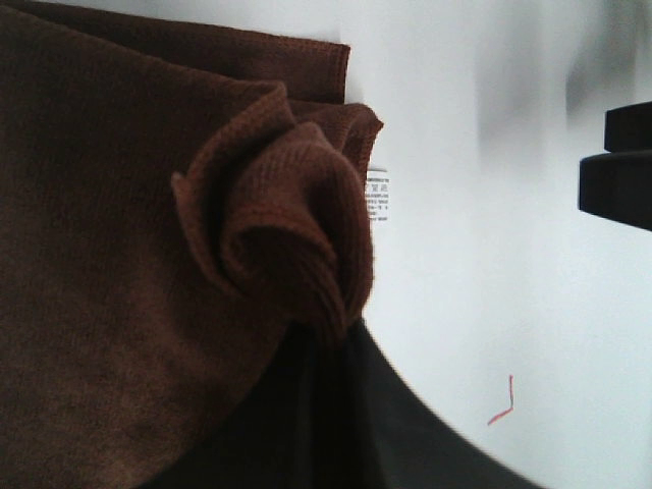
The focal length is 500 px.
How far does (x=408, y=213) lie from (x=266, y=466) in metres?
0.200

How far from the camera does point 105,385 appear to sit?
0.166 metres

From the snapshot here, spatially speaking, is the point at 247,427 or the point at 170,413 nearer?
the point at 247,427

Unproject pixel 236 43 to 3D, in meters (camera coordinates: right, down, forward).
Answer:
(-0.033, -0.067, 0.189)

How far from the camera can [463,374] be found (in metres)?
0.295

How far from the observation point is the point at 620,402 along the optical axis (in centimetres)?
39.3

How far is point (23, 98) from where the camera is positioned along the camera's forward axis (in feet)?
0.489

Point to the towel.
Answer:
[290, 218]

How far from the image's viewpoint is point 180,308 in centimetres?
17.5

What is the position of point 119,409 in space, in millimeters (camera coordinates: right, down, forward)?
(-68, 62, 168)

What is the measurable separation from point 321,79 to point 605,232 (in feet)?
0.813

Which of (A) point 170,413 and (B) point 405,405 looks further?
(A) point 170,413

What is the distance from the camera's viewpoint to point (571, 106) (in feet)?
1.001

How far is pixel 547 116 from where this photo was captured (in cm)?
29.6

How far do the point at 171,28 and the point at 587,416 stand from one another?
1.237 feet

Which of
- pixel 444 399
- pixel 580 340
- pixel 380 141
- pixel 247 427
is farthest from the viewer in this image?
pixel 580 340

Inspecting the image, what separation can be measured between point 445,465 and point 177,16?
17.7 cm

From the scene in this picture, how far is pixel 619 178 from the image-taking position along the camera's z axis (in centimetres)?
19.6
